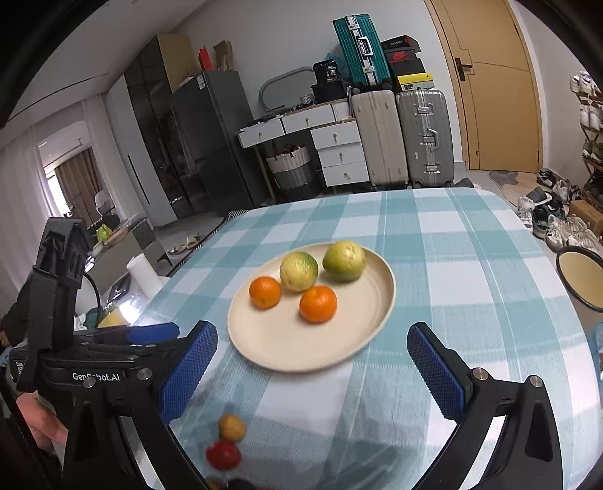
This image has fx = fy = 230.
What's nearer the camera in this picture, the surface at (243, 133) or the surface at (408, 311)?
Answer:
surface at (408, 311)
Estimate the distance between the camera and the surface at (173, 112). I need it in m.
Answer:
1.92
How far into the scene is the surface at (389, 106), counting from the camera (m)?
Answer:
1.46
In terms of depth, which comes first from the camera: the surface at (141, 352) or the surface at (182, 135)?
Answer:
surface at (141, 352)
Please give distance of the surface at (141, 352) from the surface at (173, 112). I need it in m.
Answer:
2.97
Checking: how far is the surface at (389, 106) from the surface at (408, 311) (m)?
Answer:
1.83
